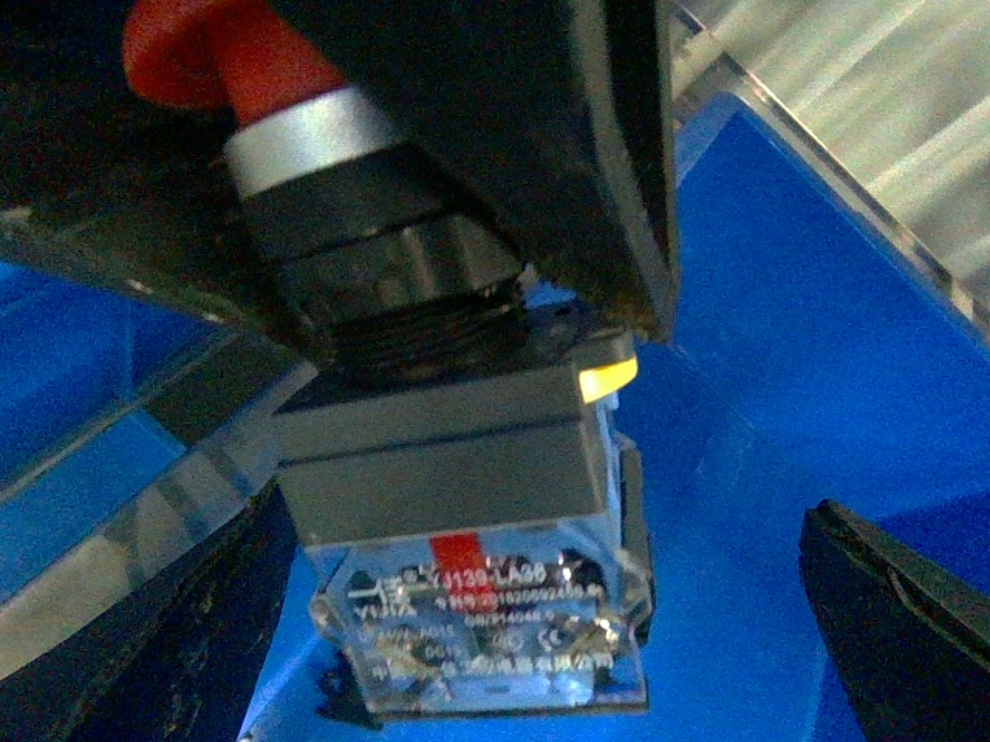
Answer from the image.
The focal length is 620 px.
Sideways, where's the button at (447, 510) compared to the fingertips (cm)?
1.3 centimeters left.
